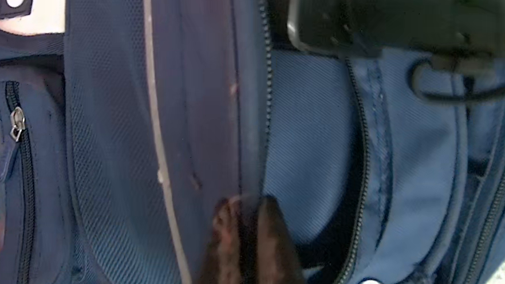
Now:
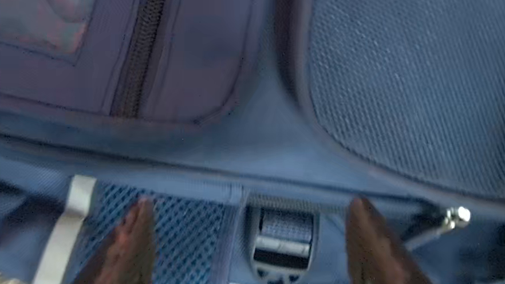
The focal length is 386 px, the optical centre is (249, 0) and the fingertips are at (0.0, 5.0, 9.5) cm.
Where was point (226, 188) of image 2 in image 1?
out of view
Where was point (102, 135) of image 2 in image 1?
out of view
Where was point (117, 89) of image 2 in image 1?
[18, 272]
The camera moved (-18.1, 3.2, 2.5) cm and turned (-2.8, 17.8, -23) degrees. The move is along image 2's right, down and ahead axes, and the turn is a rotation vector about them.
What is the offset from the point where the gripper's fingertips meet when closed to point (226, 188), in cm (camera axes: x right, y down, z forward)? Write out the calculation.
Same point in image 1: out of view, so can't triangulate
Estimated depth ~ 15.4 cm
Right of the camera ~ -0.9 cm
Down from the camera ~ 7.0 cm
From the fingertips = (right, down, depth) - fingertips = (-0.9, 7.0, 15.4) - (0.0, 5.0, 9.5) = (-0.9, 2.0, 5.9) cm
Is that point where the fingertips would close? no
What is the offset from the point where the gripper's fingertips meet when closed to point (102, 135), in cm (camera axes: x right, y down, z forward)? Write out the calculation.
Same point in image 1: out of view, so can't triangulate
Estimated depth ~ 14.4 cm
Right of the camera ~ -5.5 cm
Down from the camera ~ 4.7 cm
From the fingertips = (right, down, depth) - fingertips = (-5.5, 4.7, 14.4) - (0.0, 5.0, 9.5) = (-5.5, -0.3, 4.9) cm
Is that point where the fingertips would close? no
